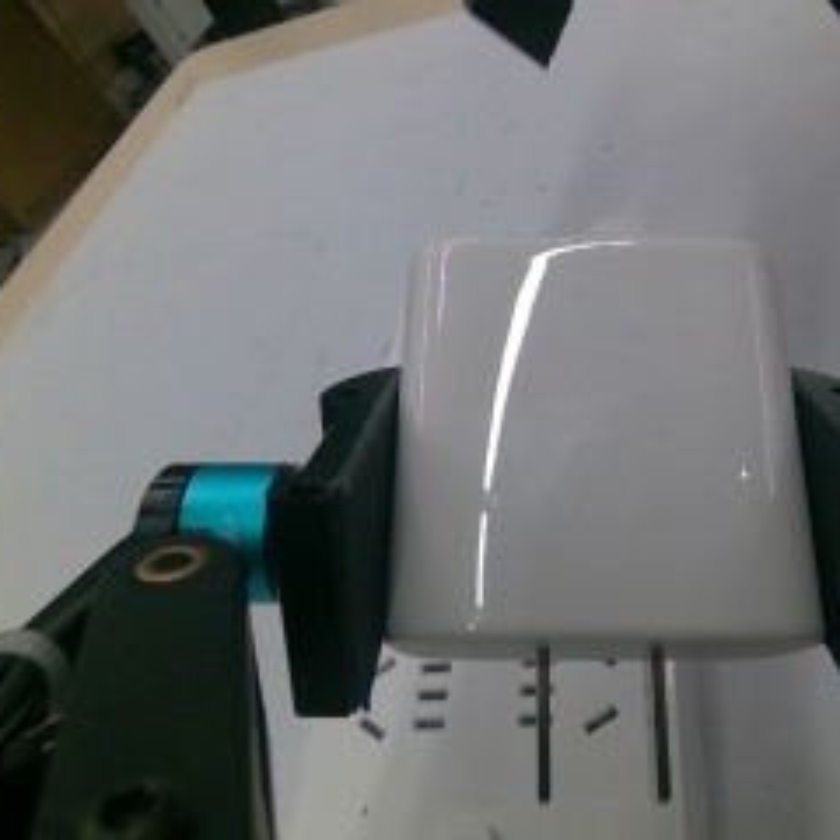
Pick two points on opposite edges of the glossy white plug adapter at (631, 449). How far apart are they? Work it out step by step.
Real size ≈ 4.3 cm
Edge pixels: (400, 449), (796, 449)
Size in the image = 796 - 400 = 396 px
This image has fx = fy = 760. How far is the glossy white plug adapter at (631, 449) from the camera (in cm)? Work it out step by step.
Depth = focal length × real size / size in the image = 760 × 4.3 / 396 = 8.3 cm
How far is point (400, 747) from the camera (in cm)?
16.9
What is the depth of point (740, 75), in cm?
32.2
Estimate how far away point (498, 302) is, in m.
0.088
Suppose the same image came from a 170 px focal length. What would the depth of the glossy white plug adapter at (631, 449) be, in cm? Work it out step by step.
Depth = focal length × real size / size in the image = 170 × 4.3 / 396 = 1.8 cm
